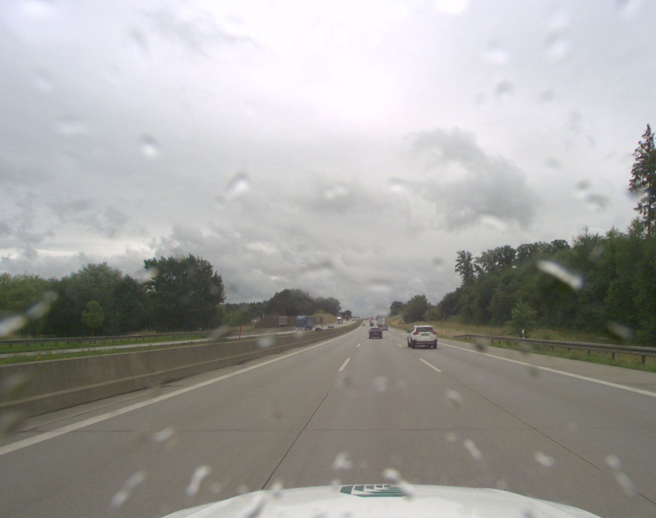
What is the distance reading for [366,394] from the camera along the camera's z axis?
918 cm

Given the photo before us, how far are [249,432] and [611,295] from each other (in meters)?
49.9

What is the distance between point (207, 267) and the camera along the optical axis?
255 feet

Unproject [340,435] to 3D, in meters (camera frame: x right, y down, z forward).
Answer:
(0.18, 2.46, 5.65)

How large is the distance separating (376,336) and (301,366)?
3569cm

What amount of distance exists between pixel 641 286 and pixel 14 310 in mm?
74719

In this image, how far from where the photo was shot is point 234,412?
24.9 feet

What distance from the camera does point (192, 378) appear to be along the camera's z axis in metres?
13.1

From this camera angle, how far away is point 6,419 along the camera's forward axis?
285 inches

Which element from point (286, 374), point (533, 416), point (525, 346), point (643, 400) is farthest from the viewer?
point (525, 346)

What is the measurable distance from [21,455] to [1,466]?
328 mm

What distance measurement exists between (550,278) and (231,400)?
62312 mm

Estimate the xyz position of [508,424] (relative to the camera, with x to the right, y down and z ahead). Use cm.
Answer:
(279, 250, 593)

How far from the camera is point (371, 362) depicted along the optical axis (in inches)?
700

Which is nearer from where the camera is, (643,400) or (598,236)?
(643,400)

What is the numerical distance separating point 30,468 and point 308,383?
7.13 metres

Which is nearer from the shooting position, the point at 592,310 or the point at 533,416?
the point at 533,416

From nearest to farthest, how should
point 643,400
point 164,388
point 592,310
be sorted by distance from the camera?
point 643,400 → point 164,388 → point 592,310

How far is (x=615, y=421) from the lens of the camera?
590 centimetres

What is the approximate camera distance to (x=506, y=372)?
12.8 meters

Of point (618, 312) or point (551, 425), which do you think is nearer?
point (551, 425)

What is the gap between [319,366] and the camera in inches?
641

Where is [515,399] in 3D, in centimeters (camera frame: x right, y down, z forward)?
(384, 283, 795)
